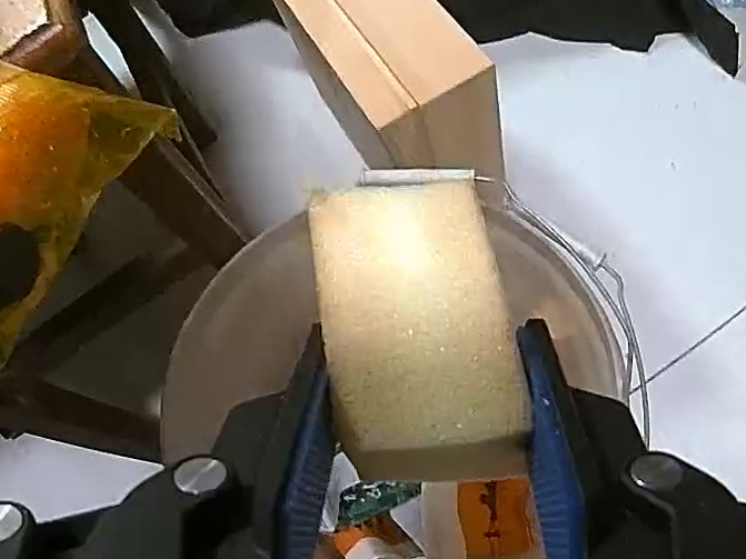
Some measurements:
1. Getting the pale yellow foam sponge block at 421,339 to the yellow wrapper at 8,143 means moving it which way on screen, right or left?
Left.
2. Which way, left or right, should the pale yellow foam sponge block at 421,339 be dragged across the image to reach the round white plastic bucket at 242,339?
Left.
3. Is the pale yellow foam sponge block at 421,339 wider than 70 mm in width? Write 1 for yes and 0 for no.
0
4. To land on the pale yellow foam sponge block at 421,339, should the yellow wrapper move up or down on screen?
Down.
